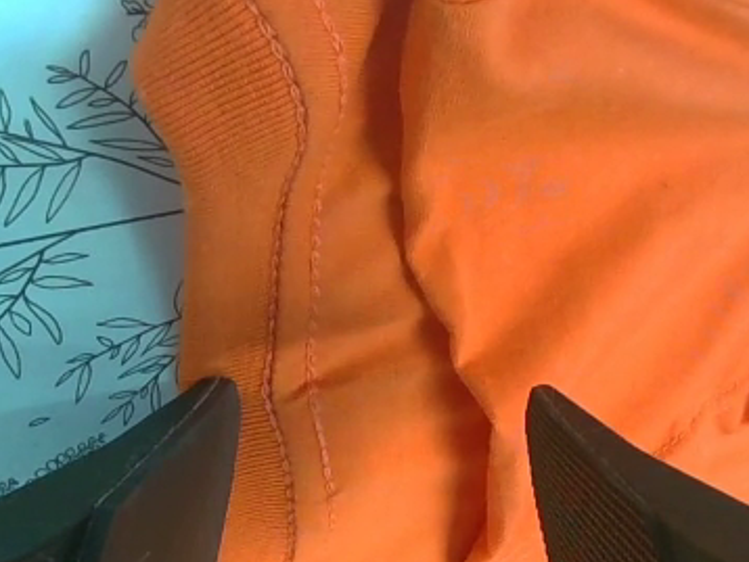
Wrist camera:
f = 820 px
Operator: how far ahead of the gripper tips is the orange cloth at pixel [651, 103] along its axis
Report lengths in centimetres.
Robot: 5.1
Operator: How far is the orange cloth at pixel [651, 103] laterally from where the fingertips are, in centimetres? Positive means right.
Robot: +5.4
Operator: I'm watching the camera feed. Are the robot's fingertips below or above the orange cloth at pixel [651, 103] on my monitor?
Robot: below
